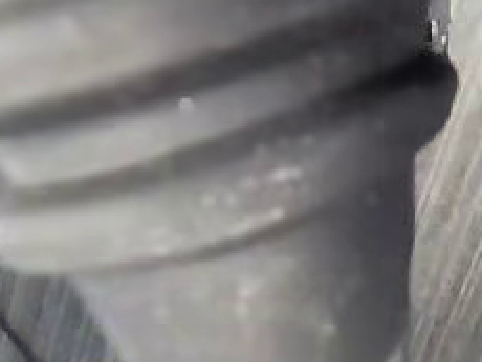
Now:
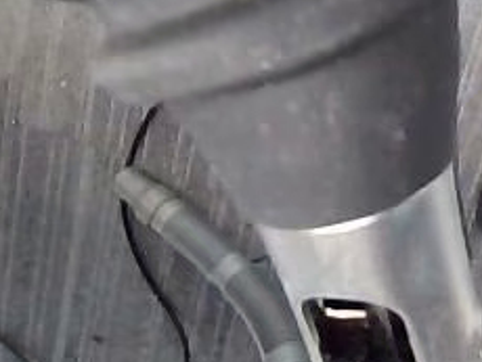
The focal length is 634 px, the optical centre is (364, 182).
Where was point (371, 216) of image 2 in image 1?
moved
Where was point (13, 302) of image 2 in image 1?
[61, 338]
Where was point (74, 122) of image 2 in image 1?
hidden
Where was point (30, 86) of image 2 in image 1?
hidden
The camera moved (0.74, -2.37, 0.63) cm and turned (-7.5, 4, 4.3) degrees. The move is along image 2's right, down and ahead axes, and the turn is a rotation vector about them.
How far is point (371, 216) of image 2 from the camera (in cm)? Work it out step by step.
In image 1: it moved, so can't triangulate
Estimated depth ~ 7.5 cm
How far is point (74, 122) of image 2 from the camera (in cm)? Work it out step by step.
In image 1: hidden, so can't triangulate
Estimated depth ~ 65.4 cm
